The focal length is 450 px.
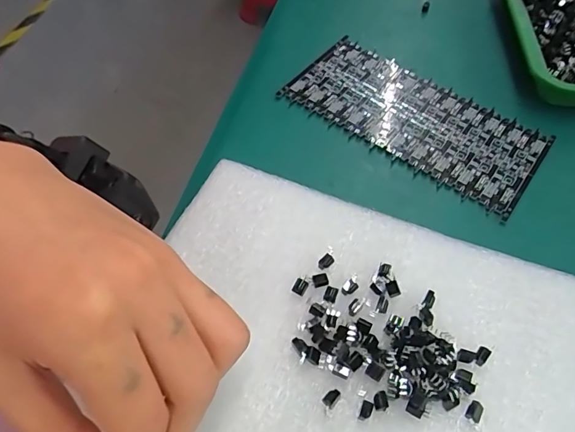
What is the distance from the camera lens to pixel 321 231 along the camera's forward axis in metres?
0.232

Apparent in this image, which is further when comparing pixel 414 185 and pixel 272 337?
pixel 414 185

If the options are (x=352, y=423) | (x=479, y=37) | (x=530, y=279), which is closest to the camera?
(x=352, y=423)

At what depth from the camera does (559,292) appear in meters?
0.209

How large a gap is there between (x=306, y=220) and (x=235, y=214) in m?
0.038

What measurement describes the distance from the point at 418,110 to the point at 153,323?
0.222 metres

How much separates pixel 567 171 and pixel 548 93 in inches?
3.21

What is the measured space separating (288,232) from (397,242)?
0.186 feet

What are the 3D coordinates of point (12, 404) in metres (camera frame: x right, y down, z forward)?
(-0.084, 0.058, 0.146)

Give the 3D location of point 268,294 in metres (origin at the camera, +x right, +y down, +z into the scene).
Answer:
(-0.009, 0.037, 0.216)

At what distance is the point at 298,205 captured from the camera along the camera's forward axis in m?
0.242

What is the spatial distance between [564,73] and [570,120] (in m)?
0.033

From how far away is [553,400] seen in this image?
0.602ft

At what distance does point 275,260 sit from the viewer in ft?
0.738

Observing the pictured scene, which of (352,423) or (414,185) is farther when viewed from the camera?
(414,185)

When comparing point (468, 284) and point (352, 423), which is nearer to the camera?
point (352, 423)

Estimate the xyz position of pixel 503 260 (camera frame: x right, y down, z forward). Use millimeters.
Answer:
(109, 22, 221)

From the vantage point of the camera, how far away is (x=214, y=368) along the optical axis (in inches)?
6.16

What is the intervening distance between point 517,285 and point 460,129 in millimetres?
114

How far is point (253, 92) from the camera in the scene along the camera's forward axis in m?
0.303

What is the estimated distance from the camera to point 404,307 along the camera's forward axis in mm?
204

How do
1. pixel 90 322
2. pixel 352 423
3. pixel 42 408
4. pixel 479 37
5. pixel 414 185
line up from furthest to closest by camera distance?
pixel 479 37, pixel 414 185, pixel 352 423, pixel 42 408, pixel 90 322

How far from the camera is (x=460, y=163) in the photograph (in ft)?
0.874
